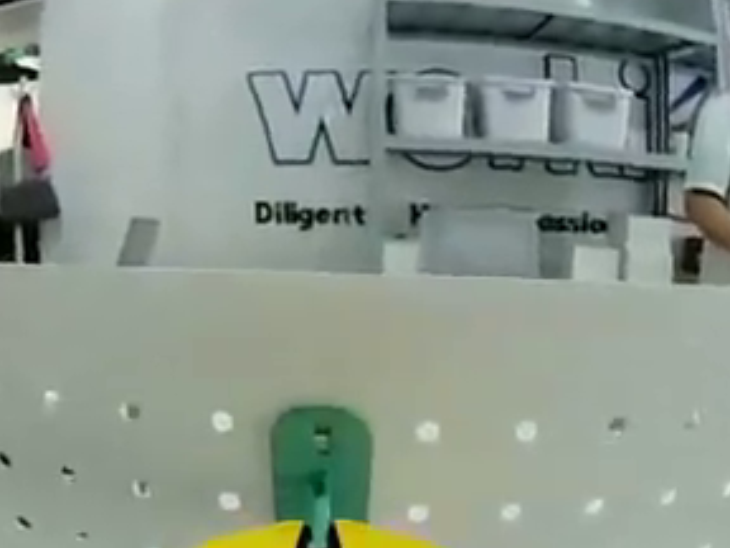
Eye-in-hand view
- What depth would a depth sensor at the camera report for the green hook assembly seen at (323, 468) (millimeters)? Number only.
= 130
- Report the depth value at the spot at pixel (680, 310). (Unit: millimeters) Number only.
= 123
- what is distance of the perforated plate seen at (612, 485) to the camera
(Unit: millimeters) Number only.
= 134
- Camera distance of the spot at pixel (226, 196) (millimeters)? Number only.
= 2530
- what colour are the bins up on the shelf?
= the bins on the shelf are white.
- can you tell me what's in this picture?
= it's a close view of a pale panel with holes and a fitting mounted on it, with a metal shelf of bins, a wall with big outlined letters and part of a person's arm behind it.
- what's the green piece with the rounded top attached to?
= it's on the pale panel with rows of holes in it.
